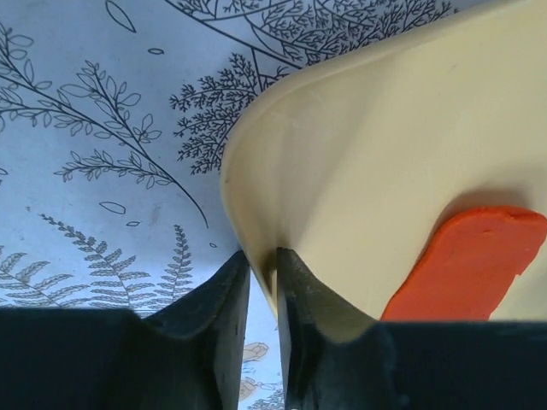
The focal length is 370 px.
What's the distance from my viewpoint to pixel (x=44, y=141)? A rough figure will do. Roughly 10 cm from the viewpoint.
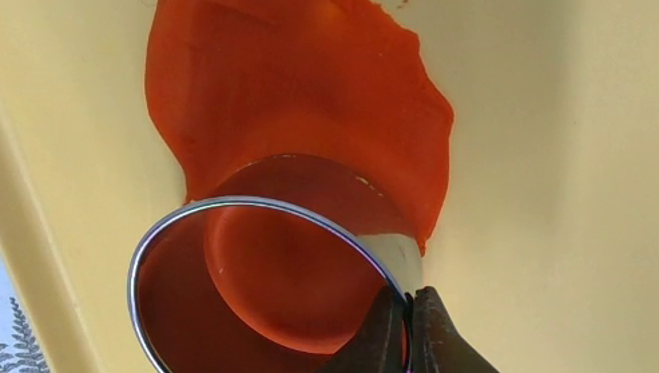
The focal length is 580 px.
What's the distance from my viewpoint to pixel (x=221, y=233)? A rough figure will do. Roughly 17 cm from the viewpoint.
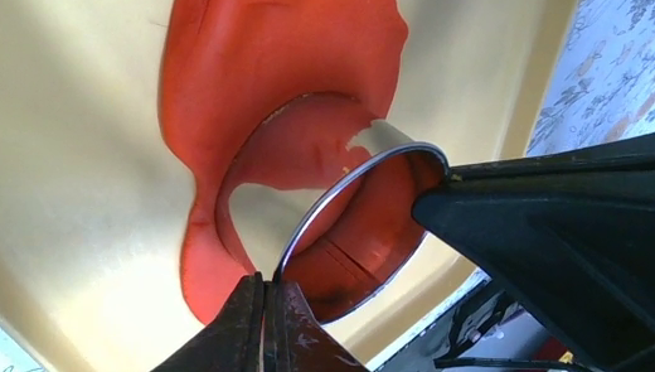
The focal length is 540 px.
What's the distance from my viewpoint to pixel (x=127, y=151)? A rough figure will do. Roughly 13 cm from the viewpoint.
